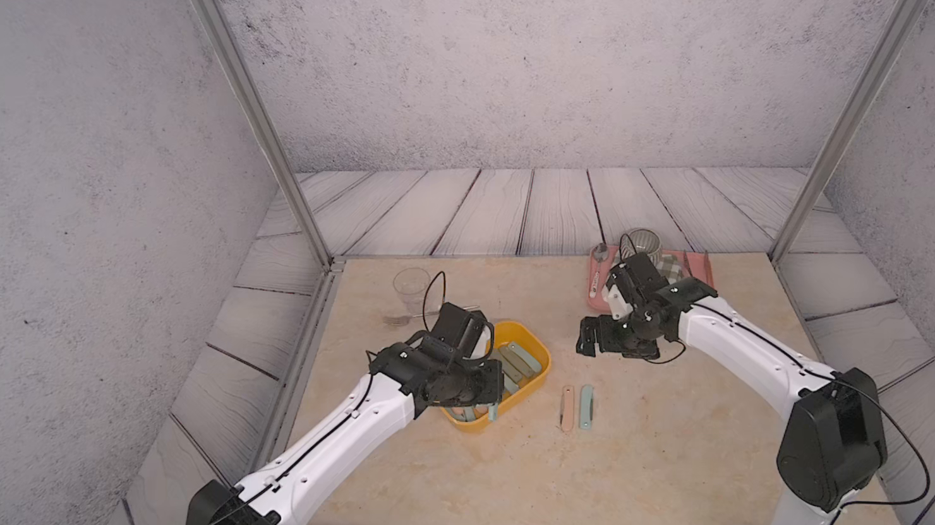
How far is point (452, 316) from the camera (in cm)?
62.7
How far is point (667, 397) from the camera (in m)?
0.976
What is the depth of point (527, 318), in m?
1.120
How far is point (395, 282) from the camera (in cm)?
107.2
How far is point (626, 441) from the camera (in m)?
0.918
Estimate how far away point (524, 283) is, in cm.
118.5
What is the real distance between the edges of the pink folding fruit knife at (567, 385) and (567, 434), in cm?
9.7
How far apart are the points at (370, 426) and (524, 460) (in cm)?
46.6
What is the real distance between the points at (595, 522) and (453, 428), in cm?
31.1
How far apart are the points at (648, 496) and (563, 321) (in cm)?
41.7
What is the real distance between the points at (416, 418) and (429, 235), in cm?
73.4
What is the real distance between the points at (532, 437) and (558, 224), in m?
0.536
